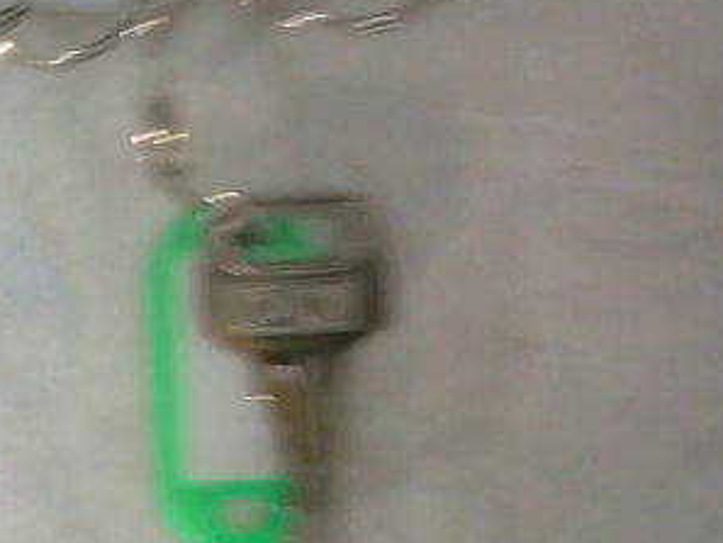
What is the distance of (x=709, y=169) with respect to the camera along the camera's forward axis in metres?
0.130

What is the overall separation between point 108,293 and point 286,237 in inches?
0.94

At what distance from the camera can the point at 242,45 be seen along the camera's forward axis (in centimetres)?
12.4

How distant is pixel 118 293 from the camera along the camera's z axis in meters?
0.129

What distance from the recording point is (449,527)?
5.40 inches

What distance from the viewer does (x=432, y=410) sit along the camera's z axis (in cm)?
13.4

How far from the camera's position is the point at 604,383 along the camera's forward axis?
0.135 meters

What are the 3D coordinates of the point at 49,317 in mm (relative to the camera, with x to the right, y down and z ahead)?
(-40, 6, 129)

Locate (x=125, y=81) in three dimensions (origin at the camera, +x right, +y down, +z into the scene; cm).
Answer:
(-2.9, -2.4, 12.4)

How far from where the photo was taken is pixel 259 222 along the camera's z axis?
0.418ft

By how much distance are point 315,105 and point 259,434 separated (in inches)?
1.77

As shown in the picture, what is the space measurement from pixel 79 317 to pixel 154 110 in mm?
29

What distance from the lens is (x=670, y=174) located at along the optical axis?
0.130 metres

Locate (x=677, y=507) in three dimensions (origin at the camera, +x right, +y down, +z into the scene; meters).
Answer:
(0.047, 0.035, 0.139)

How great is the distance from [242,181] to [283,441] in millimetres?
36

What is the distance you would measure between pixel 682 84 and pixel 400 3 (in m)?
0.040

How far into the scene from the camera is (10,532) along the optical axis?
0.133 meters

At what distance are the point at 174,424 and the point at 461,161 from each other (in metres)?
0.052
